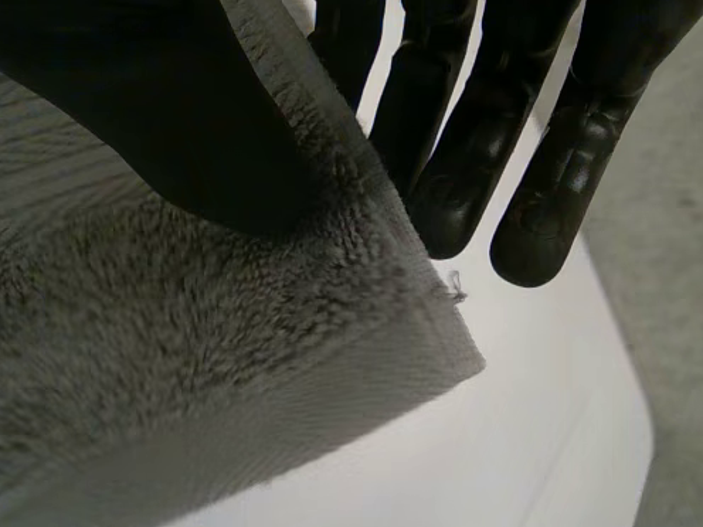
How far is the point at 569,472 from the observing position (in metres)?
0.416

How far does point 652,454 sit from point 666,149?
32.3 centimetres

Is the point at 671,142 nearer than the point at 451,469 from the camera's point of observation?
No

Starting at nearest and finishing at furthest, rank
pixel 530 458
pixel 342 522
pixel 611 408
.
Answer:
1. pixel 342 522
2. pixel 530 458
3. pixel 611 408

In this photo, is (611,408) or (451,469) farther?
(611,408)

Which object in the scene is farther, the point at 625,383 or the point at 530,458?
the point at 625,383

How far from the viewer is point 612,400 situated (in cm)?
54.1

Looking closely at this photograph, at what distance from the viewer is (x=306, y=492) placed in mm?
225

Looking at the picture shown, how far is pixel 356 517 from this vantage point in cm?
24.1

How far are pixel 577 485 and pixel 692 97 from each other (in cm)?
37.3

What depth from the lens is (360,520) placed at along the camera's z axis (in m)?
0.242

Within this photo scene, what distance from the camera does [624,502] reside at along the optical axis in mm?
497

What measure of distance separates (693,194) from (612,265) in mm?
107

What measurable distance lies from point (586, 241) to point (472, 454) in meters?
0.373

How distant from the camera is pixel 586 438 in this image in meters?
0.459

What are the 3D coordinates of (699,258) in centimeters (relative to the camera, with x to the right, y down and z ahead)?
(35.0, -0.5, 55.4)

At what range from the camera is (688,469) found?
61.7 cm

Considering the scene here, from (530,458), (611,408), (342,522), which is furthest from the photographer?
(611,408)

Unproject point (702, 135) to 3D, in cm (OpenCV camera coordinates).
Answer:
(33.4, -12.2, 52.4)

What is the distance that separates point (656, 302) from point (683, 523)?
0.895 ft

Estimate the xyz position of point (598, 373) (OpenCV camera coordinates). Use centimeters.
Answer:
(24.1, 10.7, 53.7)

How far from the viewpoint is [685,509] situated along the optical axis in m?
0.629

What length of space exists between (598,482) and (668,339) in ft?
0.709
